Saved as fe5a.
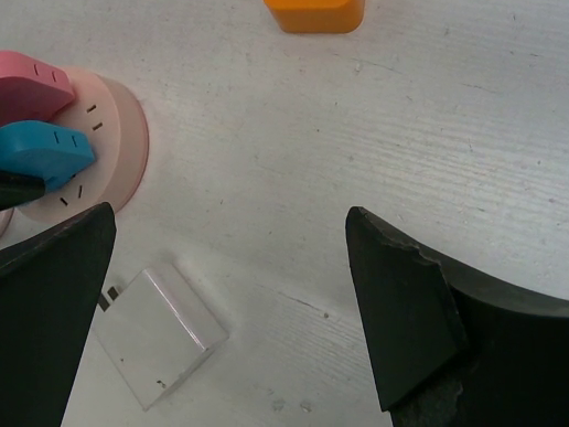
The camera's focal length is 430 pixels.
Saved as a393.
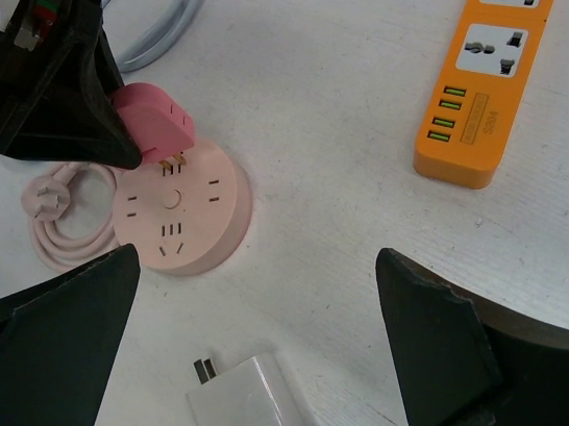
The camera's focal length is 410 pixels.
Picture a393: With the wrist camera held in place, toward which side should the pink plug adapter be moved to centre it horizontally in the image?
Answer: right
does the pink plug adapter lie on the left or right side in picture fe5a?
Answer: left
